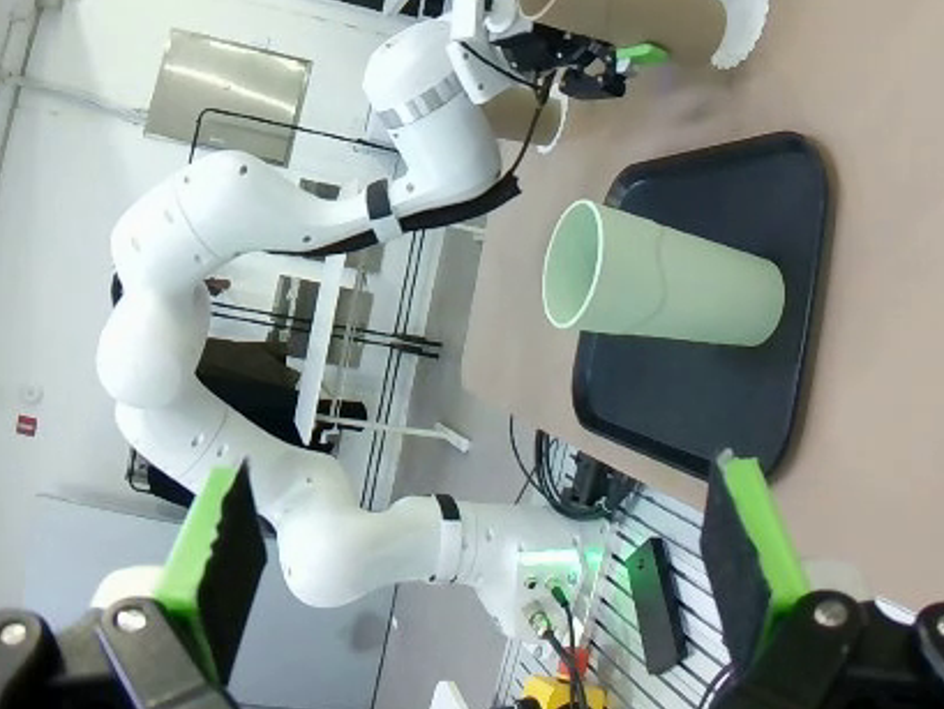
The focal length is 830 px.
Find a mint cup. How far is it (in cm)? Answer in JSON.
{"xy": [624, 275], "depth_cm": 51.0}
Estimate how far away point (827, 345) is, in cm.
51.0
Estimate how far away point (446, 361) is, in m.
4.023
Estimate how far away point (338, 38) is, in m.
4.528
